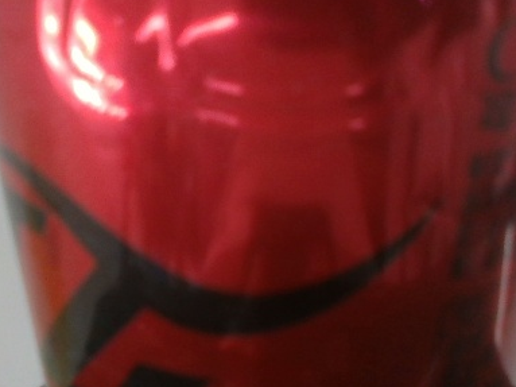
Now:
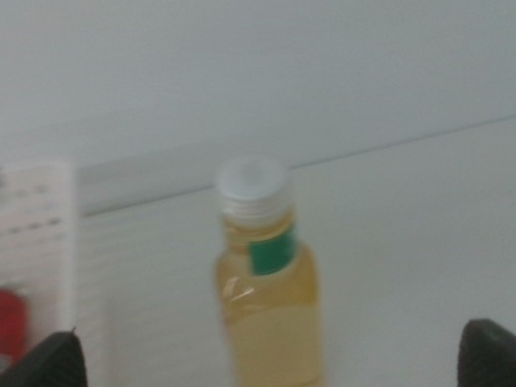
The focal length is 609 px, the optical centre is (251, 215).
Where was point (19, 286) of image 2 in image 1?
out of view
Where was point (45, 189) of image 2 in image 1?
out of view
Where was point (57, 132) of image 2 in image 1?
out of view
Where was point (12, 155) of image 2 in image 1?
out of view
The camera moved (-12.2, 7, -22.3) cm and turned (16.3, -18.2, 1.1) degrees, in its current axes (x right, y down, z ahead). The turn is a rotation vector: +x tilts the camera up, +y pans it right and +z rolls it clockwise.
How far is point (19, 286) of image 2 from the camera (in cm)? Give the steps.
In image 1: out of view, so can't triangulate
Estimated depth ~ 51.7 cm
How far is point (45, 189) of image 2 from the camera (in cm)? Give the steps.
In image 1: out of view, so can't triangulate
Estimated depth ~ 46.3 cm
